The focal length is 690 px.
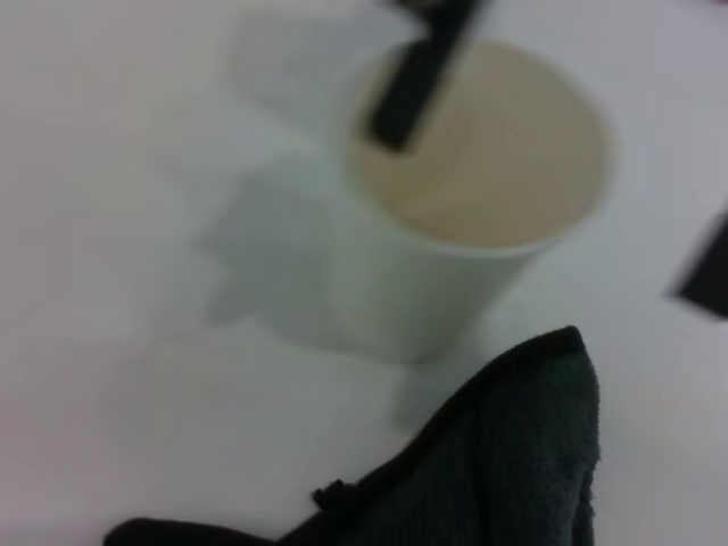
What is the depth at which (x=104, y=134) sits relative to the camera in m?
0.253

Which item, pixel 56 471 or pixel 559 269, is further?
pixel 559 269

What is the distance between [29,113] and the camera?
0.253m

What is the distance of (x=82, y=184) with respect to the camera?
0.242 m

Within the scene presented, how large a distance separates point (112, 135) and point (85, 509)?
0.131 meters

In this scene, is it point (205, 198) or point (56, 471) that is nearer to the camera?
point (56, 471)

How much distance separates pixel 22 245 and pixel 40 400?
2.12 inches

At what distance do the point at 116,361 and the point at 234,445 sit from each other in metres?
0.046

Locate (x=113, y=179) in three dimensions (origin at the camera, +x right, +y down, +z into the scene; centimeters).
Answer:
(-8.5, -3.4, 24.5)

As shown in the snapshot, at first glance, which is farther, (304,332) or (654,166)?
(654,166)

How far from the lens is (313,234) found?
0.815ft

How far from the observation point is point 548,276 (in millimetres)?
252

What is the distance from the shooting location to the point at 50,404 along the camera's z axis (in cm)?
20.7

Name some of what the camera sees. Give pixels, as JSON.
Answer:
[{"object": "cup", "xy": [455, 263]}]

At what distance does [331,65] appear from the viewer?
0.949 feet

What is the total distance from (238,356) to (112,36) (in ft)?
0.475

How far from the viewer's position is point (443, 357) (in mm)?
233

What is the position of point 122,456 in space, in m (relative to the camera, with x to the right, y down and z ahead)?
(-0.068, 0.053, 0.203)
